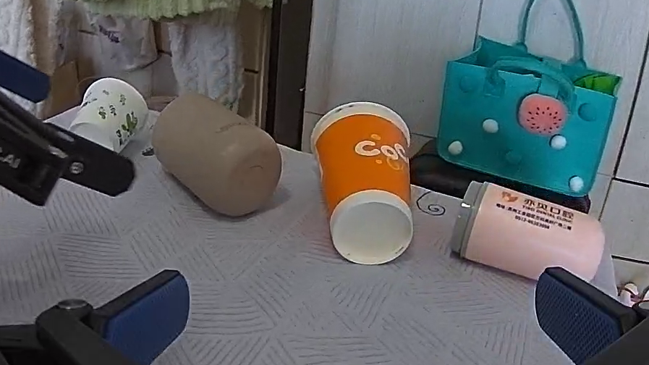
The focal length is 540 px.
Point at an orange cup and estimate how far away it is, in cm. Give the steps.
Location: (359, 142)
Edge pixels: (322, 184), (409, 181)
Apparent size = √((409 − 322)² + (184 − 181)²) = 87 px
True size ≈ 6.9 cm
Distance = focal length × true size / apparent size = 540 × 6.9 / 87 = 42.8 cm
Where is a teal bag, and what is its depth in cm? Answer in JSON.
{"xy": [520, 116], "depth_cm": 88.9}
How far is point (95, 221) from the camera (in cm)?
39.8
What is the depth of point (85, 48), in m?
1.55
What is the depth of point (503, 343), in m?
0.34
